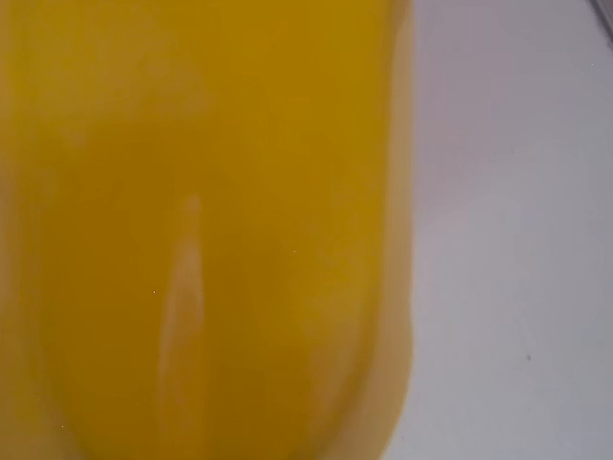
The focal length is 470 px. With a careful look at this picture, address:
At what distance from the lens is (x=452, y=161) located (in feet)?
0.542

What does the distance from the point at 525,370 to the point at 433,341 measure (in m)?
0.029

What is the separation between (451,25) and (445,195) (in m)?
0.051

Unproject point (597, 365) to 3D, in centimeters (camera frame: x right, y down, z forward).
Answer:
(8.6, 4.0, 16.9)

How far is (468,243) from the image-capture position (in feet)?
0.538

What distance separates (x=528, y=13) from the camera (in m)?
0.175

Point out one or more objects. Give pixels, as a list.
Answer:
- yellow shovel (180, 156)

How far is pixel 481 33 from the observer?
17.1cm

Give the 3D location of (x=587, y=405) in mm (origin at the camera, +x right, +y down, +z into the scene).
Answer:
(83, 51, 168)

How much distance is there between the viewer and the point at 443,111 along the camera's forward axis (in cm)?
16.6

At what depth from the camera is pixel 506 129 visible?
0.170m

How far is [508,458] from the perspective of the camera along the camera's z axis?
0.527 ft

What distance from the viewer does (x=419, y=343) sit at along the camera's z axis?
0.516 ft

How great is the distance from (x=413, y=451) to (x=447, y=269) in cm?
5.3

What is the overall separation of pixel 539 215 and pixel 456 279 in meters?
0.033
